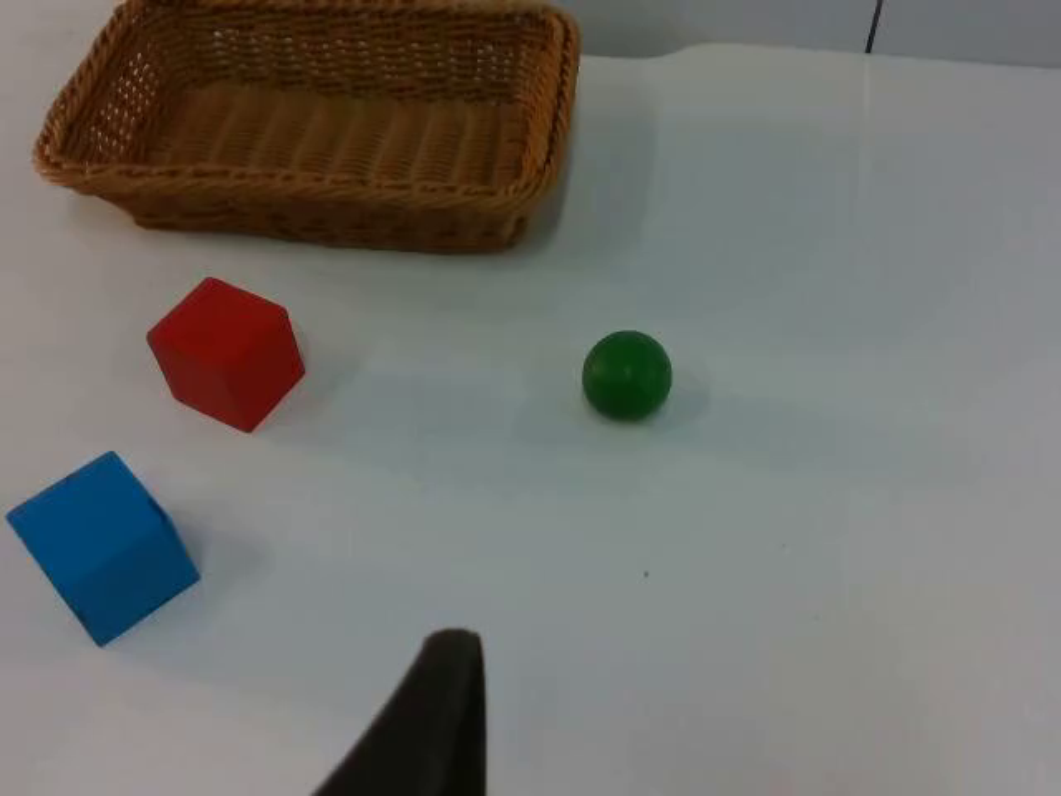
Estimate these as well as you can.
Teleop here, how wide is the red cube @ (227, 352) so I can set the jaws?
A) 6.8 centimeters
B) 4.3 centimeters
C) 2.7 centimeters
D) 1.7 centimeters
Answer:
A
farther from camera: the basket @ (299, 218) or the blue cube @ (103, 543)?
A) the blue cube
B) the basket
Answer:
B
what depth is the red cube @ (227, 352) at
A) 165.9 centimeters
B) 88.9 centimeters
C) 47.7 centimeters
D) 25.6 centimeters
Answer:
C
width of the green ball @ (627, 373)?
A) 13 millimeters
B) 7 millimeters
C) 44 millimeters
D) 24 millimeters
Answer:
C
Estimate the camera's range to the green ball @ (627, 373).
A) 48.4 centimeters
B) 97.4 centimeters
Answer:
A
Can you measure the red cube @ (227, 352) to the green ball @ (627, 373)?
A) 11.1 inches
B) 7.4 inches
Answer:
B
